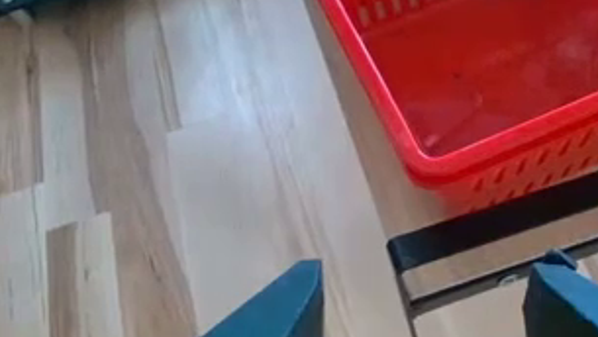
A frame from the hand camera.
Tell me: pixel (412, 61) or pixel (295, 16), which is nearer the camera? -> pixel (412, 61)
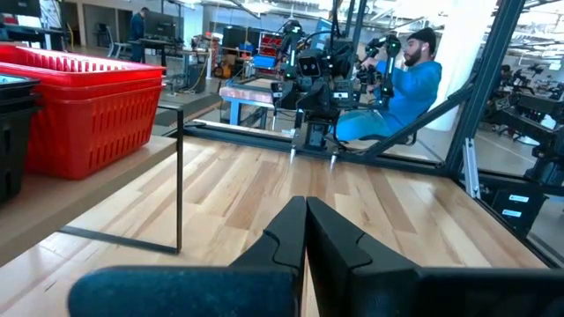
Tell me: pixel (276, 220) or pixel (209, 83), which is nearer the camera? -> pixel (276, 220)
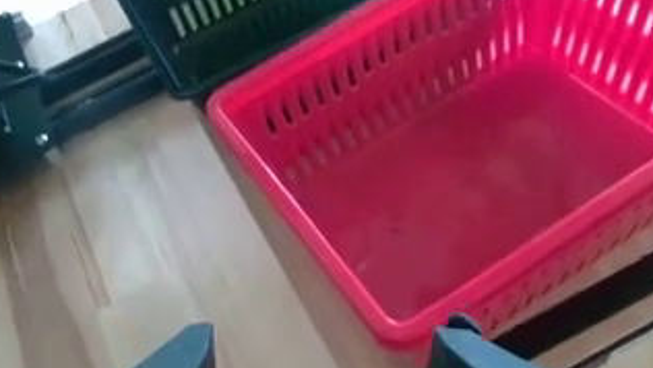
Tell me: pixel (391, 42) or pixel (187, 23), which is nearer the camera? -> pixel (391, 42)
